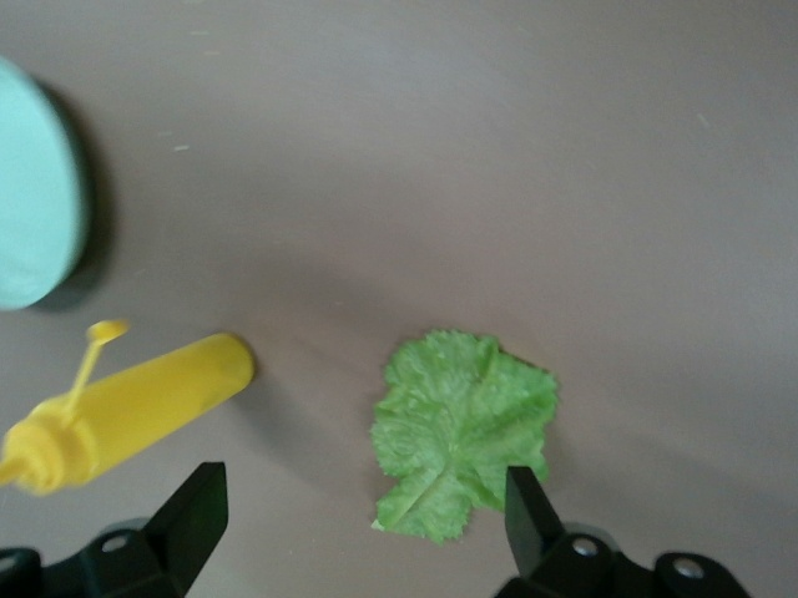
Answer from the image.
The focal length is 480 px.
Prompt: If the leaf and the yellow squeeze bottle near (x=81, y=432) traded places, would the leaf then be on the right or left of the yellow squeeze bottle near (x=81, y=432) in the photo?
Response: left

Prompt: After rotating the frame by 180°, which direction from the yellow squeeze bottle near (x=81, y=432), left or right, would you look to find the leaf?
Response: left

